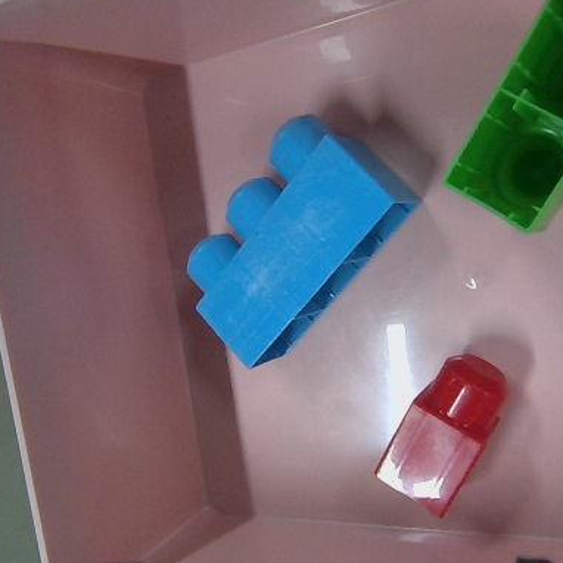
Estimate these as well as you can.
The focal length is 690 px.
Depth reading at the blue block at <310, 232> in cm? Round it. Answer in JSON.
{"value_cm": 27}
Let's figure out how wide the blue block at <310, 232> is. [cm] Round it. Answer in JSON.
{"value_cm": 6}
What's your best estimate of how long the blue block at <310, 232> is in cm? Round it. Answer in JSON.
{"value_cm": 10}
